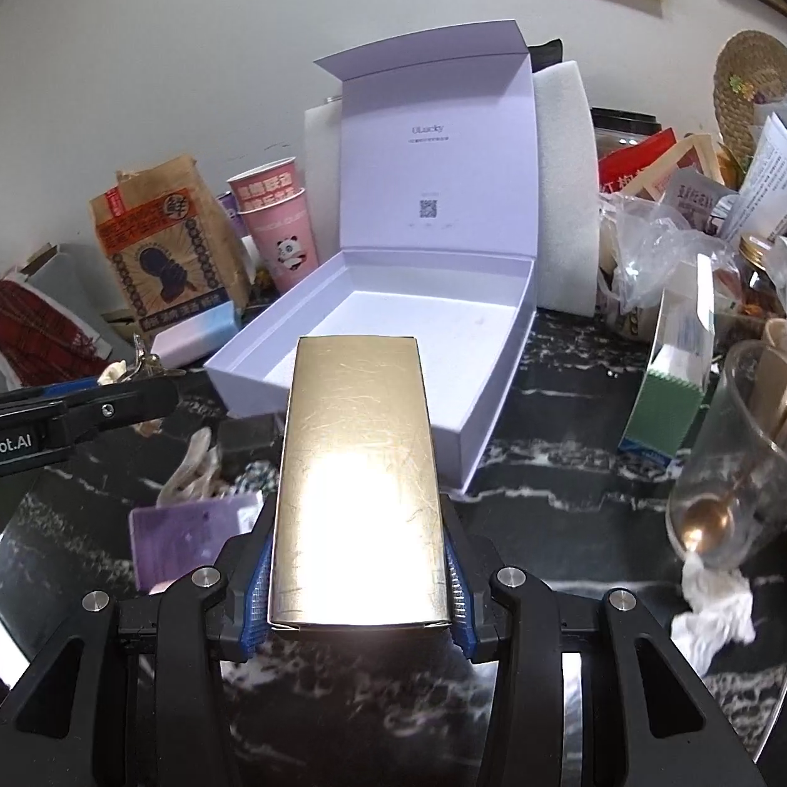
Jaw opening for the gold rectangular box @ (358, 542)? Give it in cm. 4.2cm
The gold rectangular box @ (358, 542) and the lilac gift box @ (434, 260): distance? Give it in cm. 34.4cm
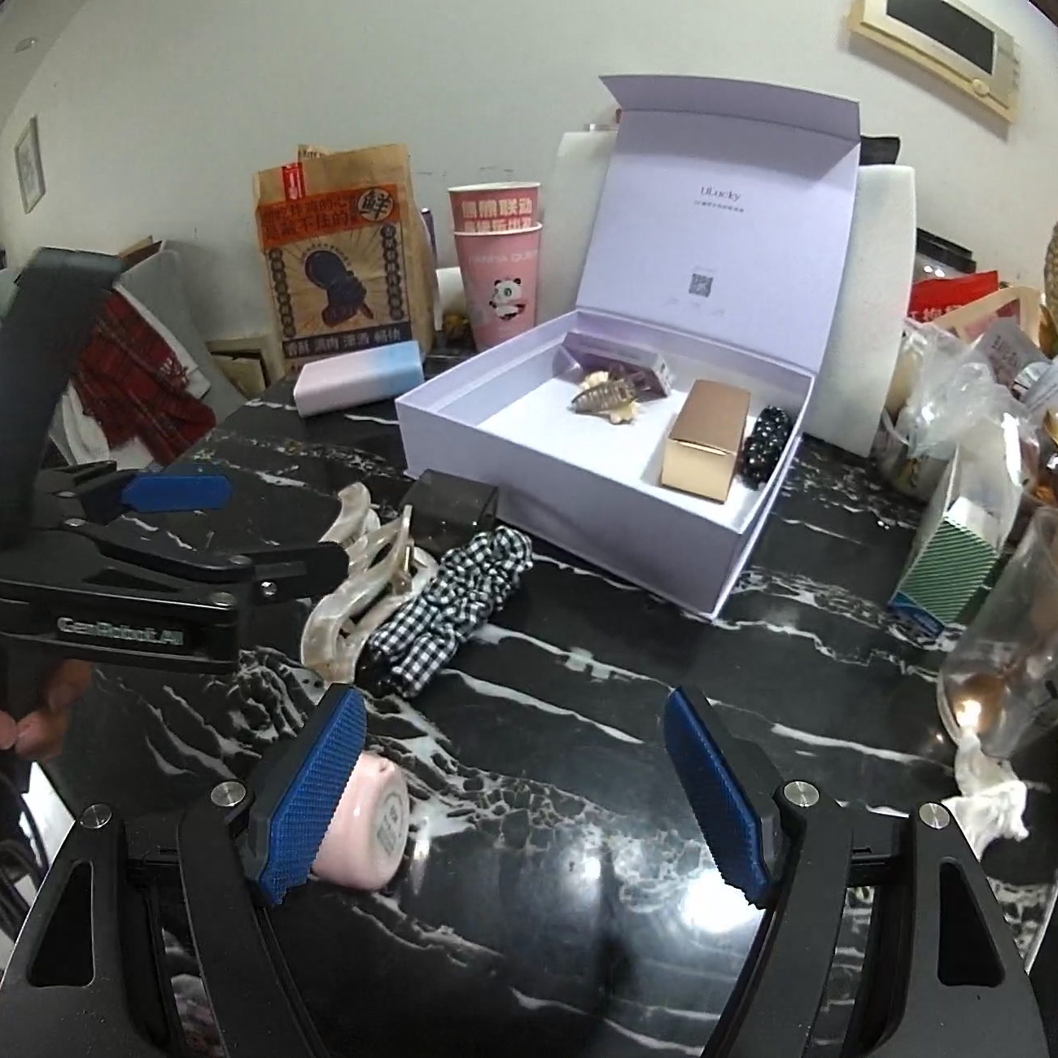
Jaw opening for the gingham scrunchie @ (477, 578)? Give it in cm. 3.0cm
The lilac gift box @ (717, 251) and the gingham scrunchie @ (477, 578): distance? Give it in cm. 33.0cm
